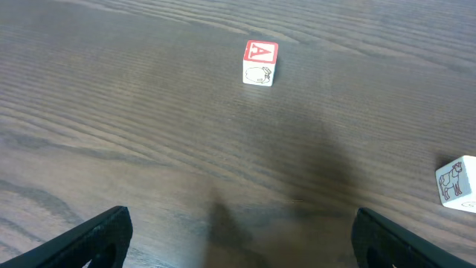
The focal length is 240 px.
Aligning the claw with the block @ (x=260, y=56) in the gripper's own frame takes 20mm to the right and 38mm up.
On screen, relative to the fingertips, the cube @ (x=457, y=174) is higher.
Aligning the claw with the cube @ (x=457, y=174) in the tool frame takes 158mm to the right and 30mm down.
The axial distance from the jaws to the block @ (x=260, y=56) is 164mm.
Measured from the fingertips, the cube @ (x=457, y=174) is 176mm away.
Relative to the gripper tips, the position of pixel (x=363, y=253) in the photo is lower.
